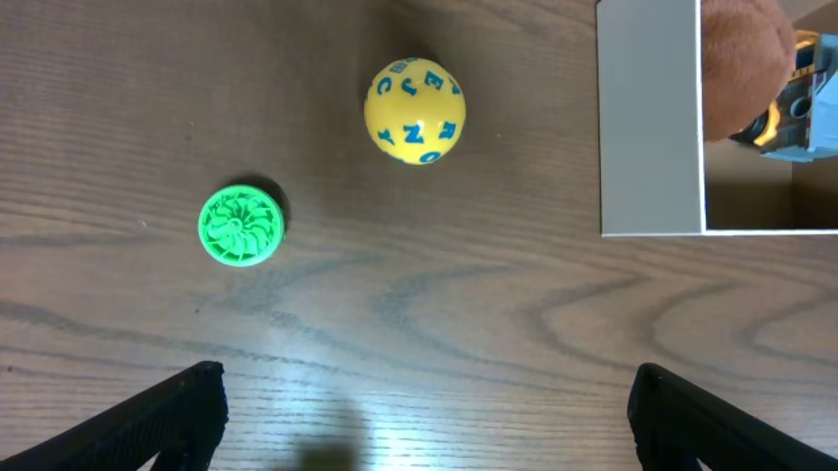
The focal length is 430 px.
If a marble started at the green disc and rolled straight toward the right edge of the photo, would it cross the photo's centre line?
Yes

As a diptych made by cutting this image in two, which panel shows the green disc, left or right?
Left

